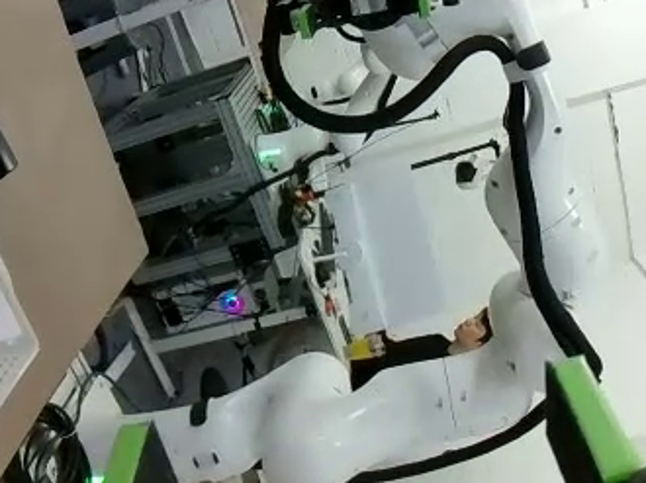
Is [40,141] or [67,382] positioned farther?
[67,382]

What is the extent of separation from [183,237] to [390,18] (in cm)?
233.1

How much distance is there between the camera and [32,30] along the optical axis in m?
0.863

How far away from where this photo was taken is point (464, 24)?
643 millimetres

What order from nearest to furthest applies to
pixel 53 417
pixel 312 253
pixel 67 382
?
pixel 53 417 < pixel 67 382 < pixel 312 253

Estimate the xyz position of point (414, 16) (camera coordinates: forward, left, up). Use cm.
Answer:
(64.4, -8.6, 21.2)

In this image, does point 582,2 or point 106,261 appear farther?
point 582,2

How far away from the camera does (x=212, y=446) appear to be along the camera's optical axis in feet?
2.958

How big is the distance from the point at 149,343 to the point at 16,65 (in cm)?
217.8

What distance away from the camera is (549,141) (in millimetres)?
671

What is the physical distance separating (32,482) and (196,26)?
3.631 metres

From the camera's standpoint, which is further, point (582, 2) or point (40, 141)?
point (582, 2)

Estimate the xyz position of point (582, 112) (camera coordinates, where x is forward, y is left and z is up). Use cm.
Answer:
(402.7, -155.5, 76.4)

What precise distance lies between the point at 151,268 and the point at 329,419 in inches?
80.83

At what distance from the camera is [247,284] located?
2.804 m

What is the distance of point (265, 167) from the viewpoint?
2.485 m

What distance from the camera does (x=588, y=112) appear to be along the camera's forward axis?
4021 millimetres

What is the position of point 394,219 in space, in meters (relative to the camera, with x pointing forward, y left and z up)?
(2.616, -0.263, 0.078)

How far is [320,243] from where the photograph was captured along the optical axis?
278.6 centimetres

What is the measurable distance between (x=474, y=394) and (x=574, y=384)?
71.6cm

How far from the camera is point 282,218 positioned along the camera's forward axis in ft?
8.924

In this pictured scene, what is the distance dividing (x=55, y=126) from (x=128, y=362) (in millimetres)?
2023

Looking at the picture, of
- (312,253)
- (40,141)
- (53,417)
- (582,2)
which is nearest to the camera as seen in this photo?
(40,141)
